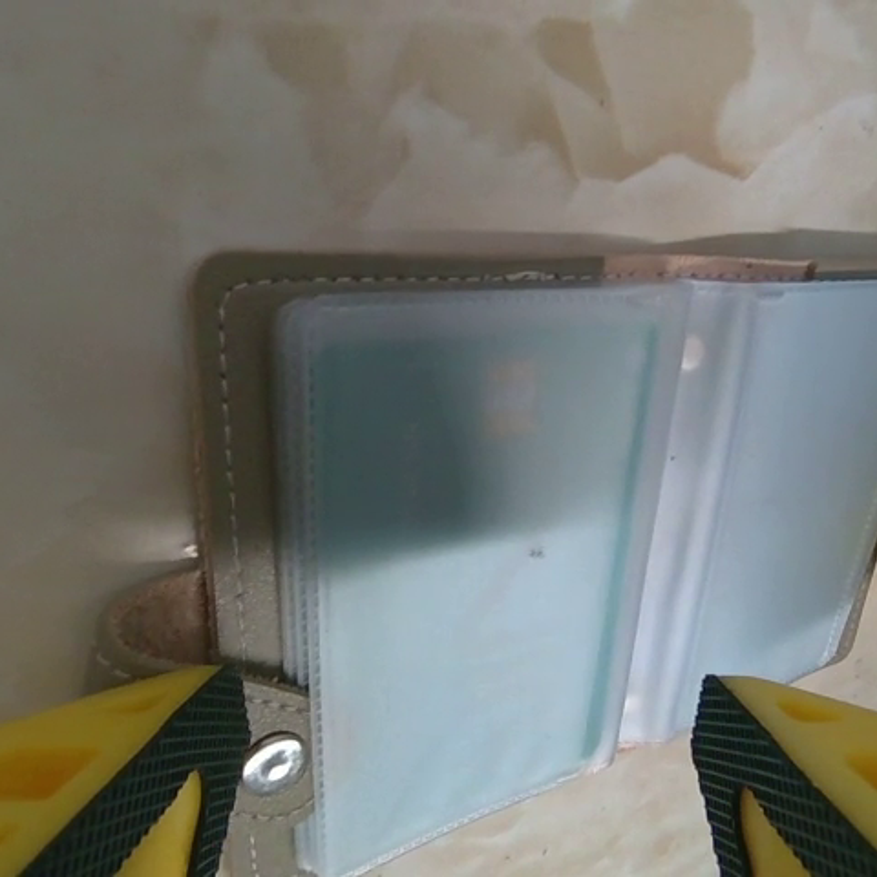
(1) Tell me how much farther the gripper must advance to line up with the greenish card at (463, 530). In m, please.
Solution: 0.019
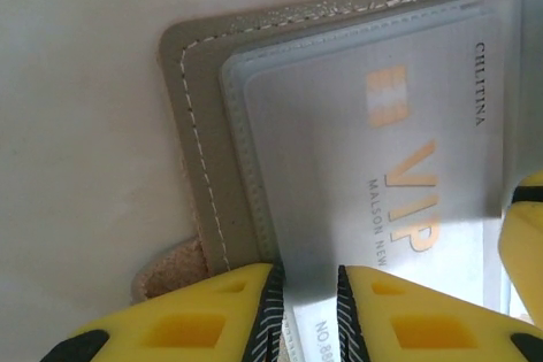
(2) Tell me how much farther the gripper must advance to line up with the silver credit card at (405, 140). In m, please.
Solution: 0.013
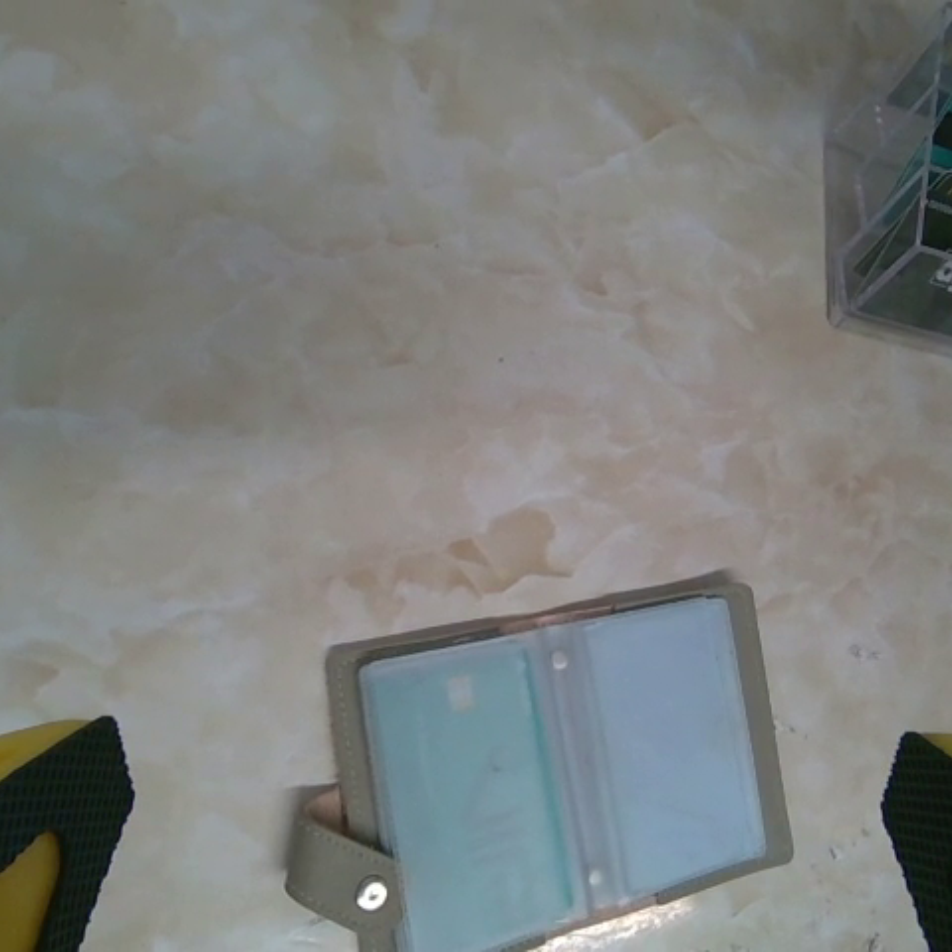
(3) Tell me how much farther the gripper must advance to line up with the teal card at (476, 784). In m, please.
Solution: 0.111
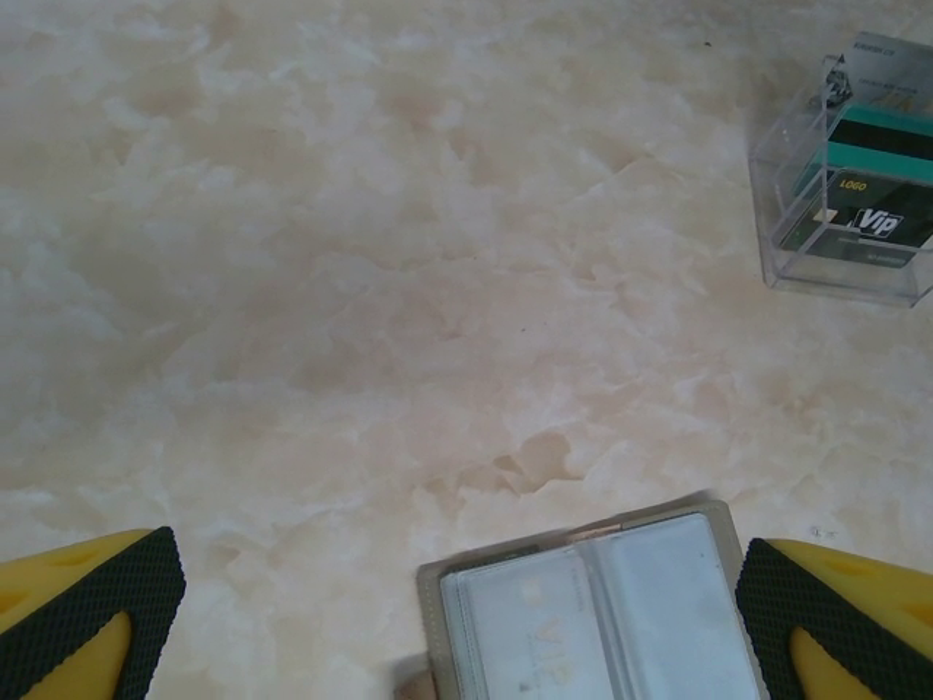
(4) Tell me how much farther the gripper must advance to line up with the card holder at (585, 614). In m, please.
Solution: 0.111
